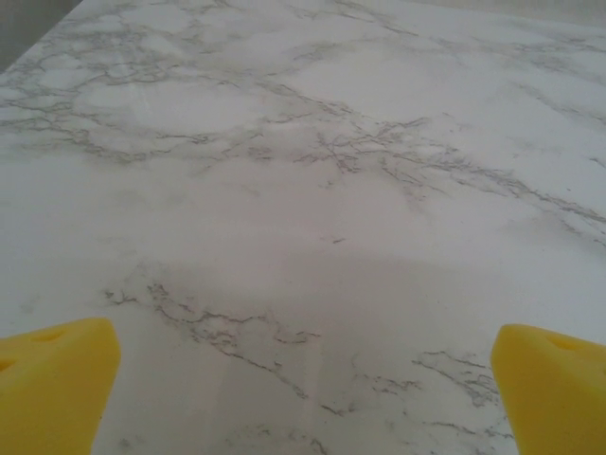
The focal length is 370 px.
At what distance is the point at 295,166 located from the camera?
0.216 m

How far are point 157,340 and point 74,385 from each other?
77 millimetres

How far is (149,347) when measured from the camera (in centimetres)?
15.3

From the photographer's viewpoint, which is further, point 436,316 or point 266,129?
point 266,129

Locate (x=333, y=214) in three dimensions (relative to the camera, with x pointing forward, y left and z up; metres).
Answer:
(0.197, -0.017, 0.006)

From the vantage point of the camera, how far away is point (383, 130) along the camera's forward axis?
23.8 cm

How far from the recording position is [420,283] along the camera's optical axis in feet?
0.578

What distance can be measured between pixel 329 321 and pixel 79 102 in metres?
0.214

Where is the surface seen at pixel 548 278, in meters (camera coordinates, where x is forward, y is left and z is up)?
(0.181, -0.123, -0.025)

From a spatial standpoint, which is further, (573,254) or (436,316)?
(573,254)

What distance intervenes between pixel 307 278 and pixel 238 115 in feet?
0.407

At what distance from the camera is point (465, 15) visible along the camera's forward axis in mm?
336

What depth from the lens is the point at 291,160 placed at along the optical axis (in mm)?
218

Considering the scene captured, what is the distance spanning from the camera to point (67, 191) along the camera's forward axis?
0.197 metres

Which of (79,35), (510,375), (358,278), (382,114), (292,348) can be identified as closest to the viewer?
(510,375)

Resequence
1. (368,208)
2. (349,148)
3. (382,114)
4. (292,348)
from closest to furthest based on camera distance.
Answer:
1. (292,348)
2. (368,208)
3. (349,148)
4. (382,114)

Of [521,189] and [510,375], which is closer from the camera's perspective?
[510,375]

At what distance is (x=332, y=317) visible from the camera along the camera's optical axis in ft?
0.540

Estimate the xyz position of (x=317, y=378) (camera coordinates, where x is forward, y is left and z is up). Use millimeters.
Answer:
(149, -7, -62)

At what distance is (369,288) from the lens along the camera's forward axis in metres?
0.173

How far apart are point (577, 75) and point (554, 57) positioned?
0.026 meters

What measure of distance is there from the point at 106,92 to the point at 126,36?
7.2cm
